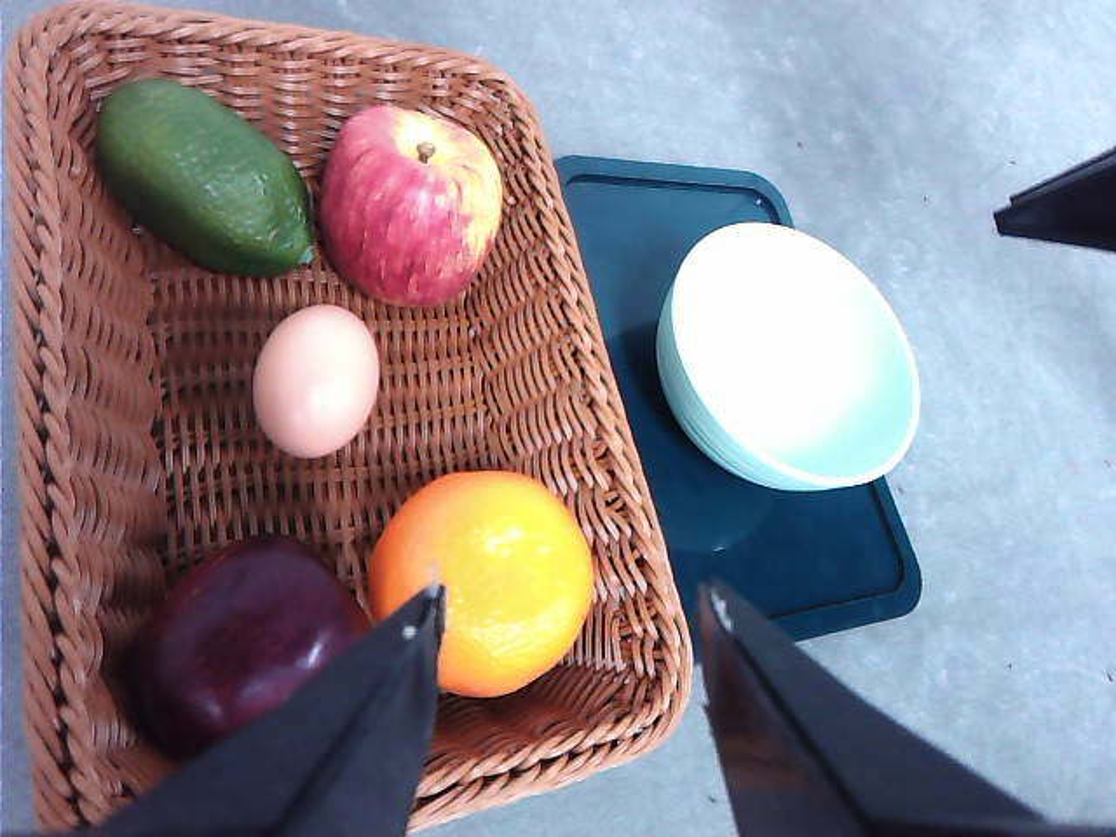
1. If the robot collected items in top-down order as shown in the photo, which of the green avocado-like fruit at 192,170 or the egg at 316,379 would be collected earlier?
the green avocado-like fruit
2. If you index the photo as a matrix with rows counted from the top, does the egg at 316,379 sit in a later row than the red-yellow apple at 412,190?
yes
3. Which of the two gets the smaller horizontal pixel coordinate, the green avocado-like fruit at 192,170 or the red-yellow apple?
the green avocado-like fruit
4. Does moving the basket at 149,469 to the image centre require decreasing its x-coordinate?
no
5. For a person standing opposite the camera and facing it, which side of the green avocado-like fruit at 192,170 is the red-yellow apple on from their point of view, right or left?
left
